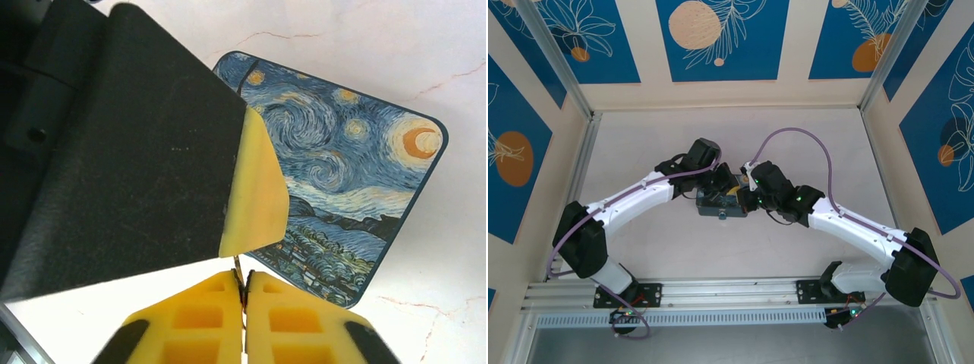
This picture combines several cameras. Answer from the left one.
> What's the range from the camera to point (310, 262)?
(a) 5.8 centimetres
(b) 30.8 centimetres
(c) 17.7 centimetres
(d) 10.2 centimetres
(c) 17.7 centimetres
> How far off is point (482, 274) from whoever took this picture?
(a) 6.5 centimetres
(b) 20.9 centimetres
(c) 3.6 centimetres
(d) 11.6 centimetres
(b) 20.9 centimetres
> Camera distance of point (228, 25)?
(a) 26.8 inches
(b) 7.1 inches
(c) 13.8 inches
(c) 13.8 inches
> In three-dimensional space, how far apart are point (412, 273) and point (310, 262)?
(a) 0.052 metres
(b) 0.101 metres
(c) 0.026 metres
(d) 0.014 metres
(b) 0.101 metres
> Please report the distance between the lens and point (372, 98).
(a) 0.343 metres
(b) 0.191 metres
(b) 0.191 metres
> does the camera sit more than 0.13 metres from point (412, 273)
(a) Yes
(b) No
(a) Yes
